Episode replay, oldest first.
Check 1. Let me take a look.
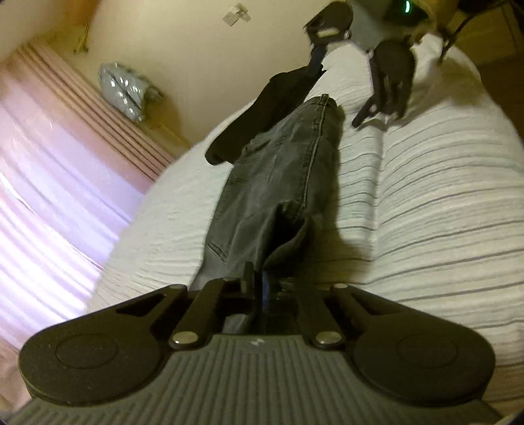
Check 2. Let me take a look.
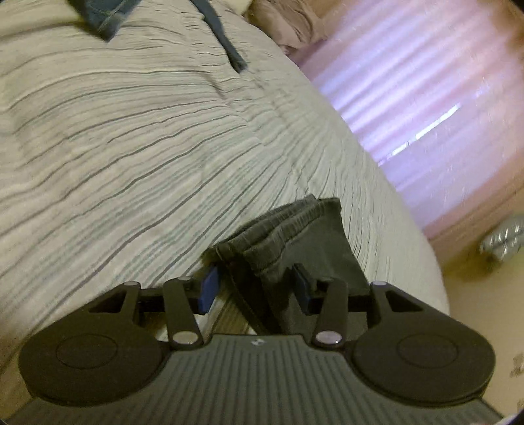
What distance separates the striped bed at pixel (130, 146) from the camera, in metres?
~0.14 meters.
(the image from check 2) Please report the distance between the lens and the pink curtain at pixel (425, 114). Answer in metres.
~1.37 meters.
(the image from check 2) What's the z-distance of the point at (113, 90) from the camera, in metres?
~0.15 meters.
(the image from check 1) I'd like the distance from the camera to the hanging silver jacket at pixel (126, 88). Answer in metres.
~1.65 meters.
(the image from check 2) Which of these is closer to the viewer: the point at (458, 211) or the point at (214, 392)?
The point at (214, 392).
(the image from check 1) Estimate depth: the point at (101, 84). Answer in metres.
~1.62 meters.
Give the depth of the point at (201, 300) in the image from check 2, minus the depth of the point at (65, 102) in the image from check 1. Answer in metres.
-1.33 meters.
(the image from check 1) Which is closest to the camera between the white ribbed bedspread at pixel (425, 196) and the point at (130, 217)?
The white ribbed bedspread at pixel (425, 196).
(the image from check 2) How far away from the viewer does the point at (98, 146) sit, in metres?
~0.12 meters.
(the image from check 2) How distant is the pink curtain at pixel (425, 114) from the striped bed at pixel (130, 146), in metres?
~1.89 meters.
